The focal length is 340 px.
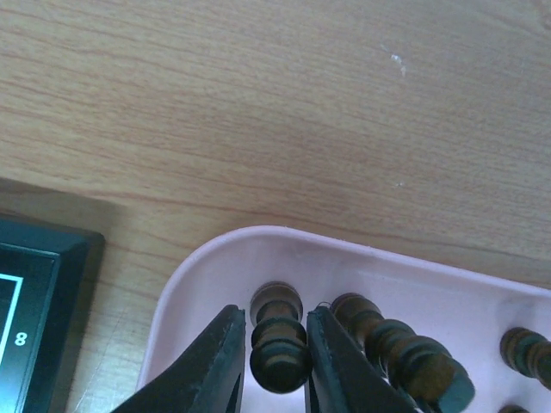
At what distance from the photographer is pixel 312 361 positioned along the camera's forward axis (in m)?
0.08

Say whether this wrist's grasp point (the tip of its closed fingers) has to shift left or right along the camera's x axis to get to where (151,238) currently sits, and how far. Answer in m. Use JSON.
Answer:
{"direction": "left", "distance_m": 0.043}

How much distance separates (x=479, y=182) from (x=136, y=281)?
133mm

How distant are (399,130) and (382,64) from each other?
2.6 centimetres

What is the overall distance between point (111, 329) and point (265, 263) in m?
0.06

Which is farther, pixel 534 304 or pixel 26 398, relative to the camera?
pixel 534 304

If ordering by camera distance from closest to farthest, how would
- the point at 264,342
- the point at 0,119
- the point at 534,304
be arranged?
1. the point at 264,342
2. the point at 0,119
3. the point at 534,304

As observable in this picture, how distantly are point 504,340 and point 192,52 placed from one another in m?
0.16

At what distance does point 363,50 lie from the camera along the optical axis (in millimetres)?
126

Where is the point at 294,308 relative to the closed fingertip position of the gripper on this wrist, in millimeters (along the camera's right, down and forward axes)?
(5, -2, 8)

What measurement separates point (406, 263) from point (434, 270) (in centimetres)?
1.1

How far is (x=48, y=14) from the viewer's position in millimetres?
110

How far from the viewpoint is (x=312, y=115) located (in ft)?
0.40

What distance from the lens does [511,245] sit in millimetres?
133

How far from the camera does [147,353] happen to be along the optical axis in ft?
0.33

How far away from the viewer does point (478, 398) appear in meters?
0.13

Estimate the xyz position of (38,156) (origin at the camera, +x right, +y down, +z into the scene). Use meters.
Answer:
(-0.078, -0.016, 0.109)

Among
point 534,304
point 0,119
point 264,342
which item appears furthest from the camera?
point 534,304

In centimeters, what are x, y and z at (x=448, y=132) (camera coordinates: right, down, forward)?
(6.7, -2.8, 13.0)

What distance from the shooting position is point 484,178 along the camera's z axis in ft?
0.43

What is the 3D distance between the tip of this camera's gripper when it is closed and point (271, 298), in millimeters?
13

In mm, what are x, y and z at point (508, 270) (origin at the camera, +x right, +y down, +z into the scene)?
(92, 26, 133)

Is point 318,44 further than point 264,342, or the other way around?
point 318,44

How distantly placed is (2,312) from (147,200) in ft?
0.16

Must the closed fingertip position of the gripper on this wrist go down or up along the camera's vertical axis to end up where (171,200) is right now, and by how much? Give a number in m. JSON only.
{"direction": "up", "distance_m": 0.036}

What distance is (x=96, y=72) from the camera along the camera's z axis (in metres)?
0.11
